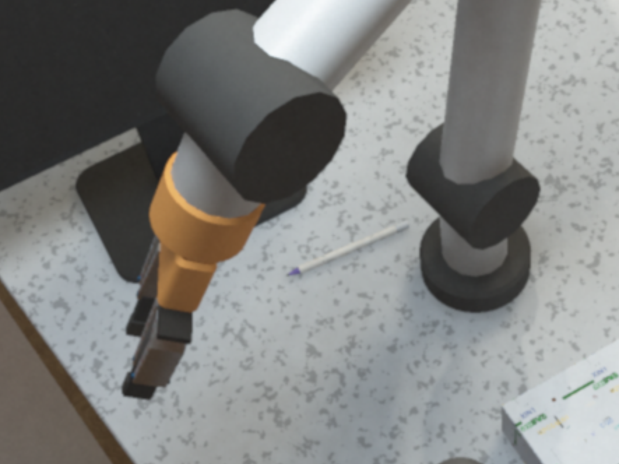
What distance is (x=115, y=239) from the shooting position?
4.041ft

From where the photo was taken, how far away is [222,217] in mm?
746

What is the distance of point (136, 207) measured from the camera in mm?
1252

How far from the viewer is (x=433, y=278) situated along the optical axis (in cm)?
112.5

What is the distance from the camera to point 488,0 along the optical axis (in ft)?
2.790

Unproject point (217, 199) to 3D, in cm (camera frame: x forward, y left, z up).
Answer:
(73.2, 5.8, 2.1)

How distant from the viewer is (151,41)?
1.080 meters

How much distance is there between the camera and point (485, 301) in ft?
3.654

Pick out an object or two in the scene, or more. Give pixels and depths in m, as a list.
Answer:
- monitor (74, 0): 1.005 m
- pen (350, 248): 1.188 m

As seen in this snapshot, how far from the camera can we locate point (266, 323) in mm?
1162
